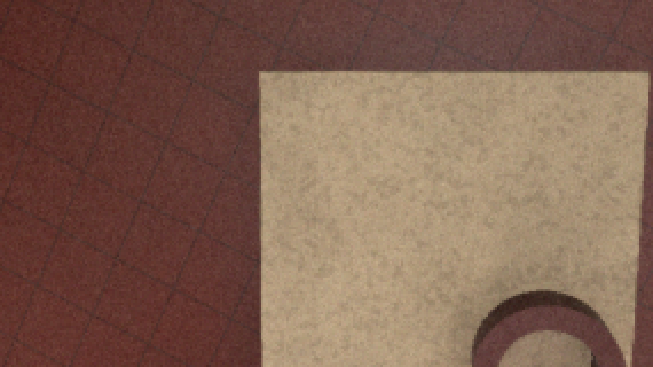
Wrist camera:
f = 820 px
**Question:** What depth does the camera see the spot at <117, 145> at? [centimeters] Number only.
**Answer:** 32.6

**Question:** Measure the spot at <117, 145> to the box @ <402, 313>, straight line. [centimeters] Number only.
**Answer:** 13.1

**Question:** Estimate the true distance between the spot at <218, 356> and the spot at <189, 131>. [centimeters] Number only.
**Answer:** 9.1

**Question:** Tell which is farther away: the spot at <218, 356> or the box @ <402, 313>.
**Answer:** spot at <218, 356>

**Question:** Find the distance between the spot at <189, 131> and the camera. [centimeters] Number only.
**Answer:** 32.0

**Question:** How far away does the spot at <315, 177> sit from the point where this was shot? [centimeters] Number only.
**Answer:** 28.2

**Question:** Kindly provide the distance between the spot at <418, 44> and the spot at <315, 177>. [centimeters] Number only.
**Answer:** 6.5

